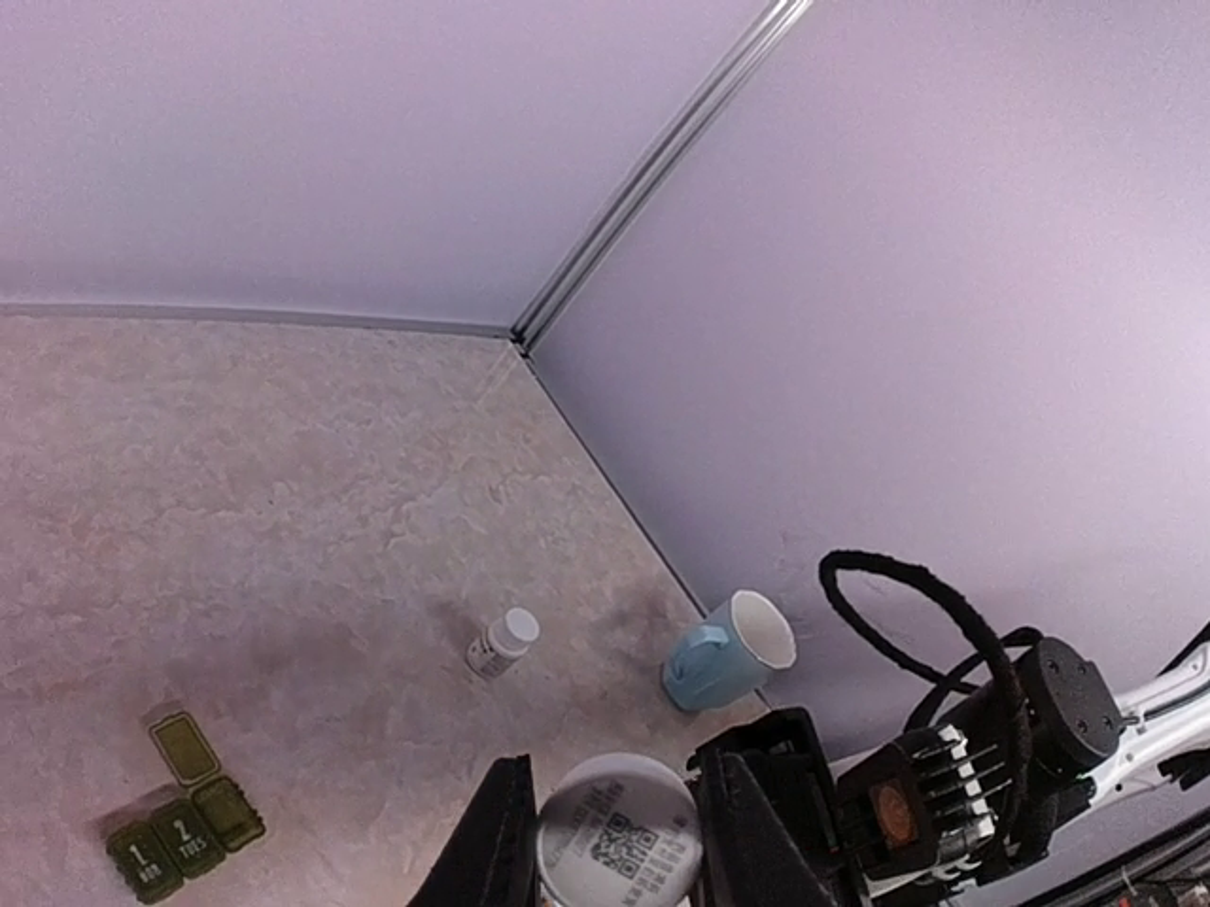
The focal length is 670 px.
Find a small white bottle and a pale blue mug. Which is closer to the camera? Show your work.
Small white bottle: pixel (511, 633), depth ≈ 46.5 cm
Pale blue mug: pixel (742, 643), depth ≈ 53.0 cm
Compare the depths: 46.5 < 53.0
Closer to the camera: small white bottle
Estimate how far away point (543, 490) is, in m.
0.700
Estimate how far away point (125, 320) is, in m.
0.474
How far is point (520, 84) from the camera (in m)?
0.593
